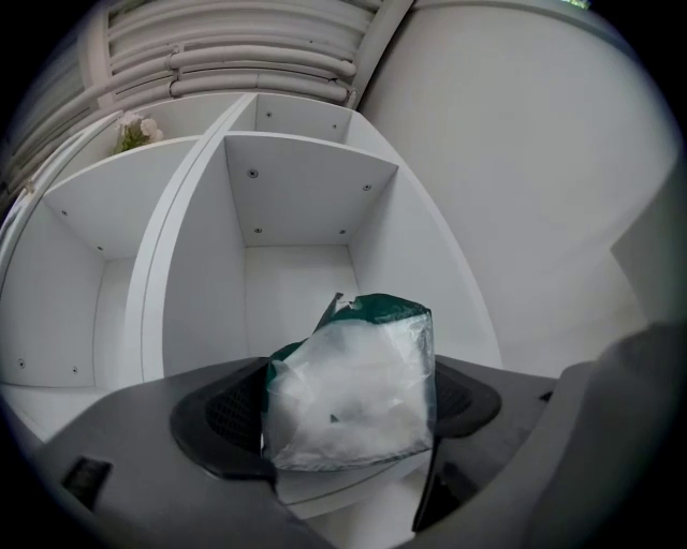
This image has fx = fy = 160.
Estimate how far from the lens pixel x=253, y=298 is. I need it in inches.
11.3 in, roughly.
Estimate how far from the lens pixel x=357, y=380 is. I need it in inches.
2.5 in, roughly.
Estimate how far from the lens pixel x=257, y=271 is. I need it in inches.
12.0 in, roughly.
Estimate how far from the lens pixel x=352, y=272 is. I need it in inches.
14.2 in, roughly.
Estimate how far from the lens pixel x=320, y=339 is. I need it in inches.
2.8 in, roughly.
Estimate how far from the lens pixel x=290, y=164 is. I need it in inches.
7.5 in, roughly.
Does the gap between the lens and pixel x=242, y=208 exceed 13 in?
no
